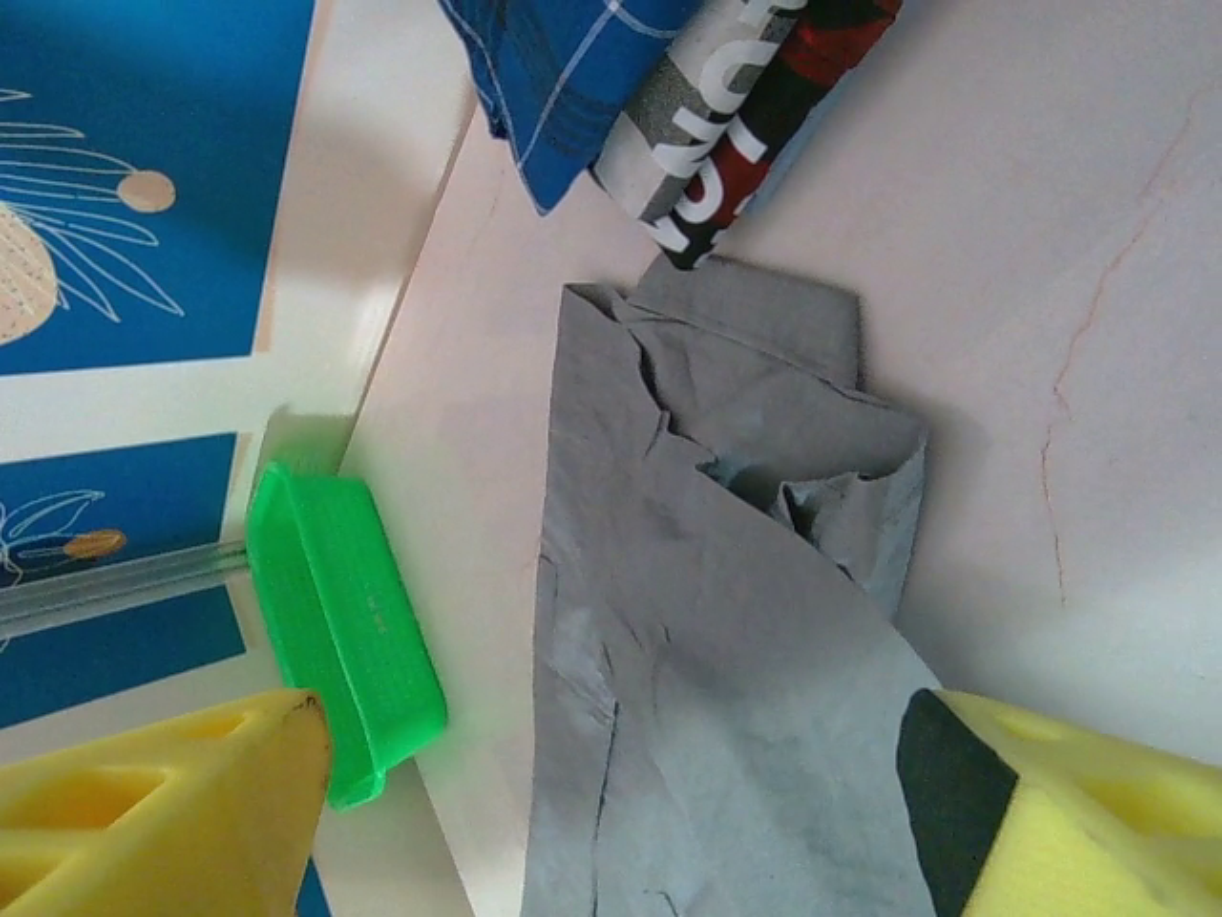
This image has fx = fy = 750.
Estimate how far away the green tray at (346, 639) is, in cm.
77.3
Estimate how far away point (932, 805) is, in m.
0.086
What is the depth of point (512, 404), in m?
0.597
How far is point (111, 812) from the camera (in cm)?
7.3
